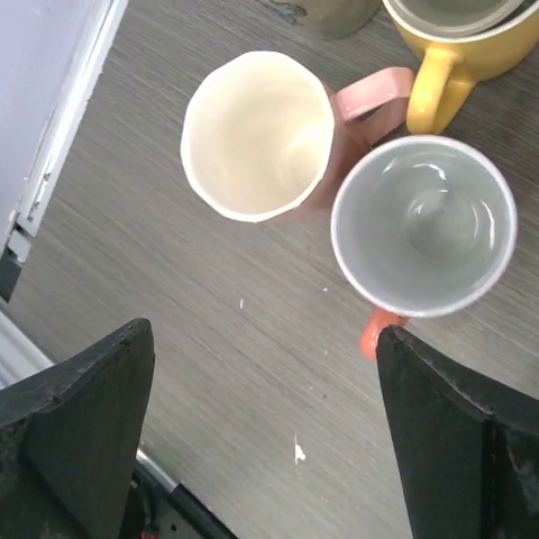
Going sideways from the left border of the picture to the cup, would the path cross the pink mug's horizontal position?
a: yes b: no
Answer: a
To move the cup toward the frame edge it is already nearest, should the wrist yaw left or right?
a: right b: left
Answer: b
